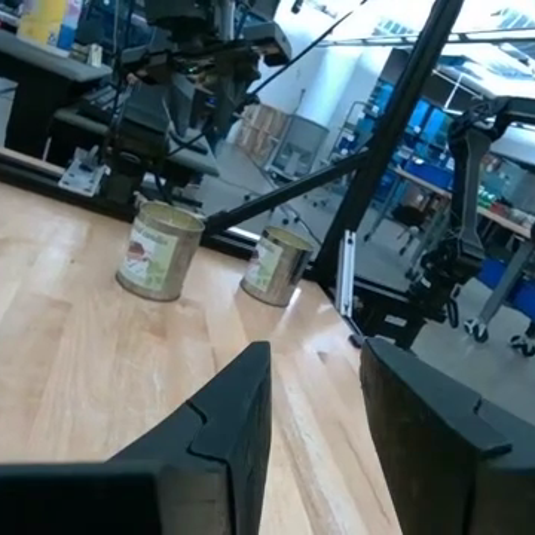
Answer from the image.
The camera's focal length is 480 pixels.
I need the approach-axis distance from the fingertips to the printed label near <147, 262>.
392 millimetres.
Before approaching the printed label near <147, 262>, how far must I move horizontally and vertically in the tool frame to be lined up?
Left 141 millimetres; down 110 millimetres.
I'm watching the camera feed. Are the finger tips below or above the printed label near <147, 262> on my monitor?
Below.
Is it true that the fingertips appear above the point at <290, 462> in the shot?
Yes.
